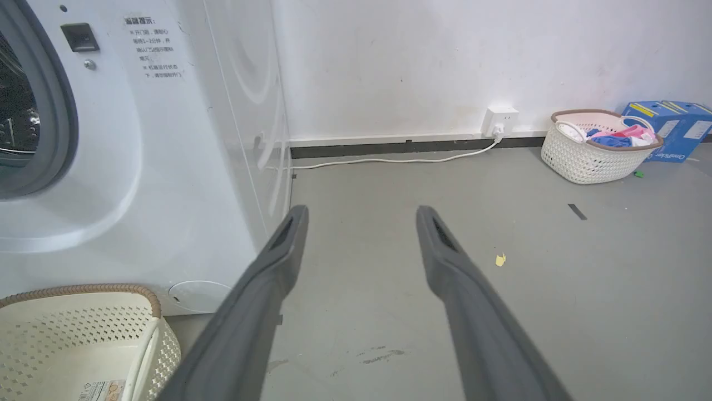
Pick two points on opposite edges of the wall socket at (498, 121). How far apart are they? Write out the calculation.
True size ≈ 10.8 cm
Edges: (483, 121), (515, 121)
Apparent size = 515 - 483 = 32 px
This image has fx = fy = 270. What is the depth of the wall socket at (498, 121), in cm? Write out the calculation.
Distance from the camera = focal length * true size / apparent size = 270 * 10.8 / 32 = 91.1 cm
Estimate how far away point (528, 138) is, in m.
0.979
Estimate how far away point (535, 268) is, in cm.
62.2
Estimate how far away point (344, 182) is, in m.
0.847
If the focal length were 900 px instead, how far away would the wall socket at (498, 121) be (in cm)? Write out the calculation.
Distance from the camera = focal length * true size / apparent size = 900 * 10.8 / 32 = 303.8 cm
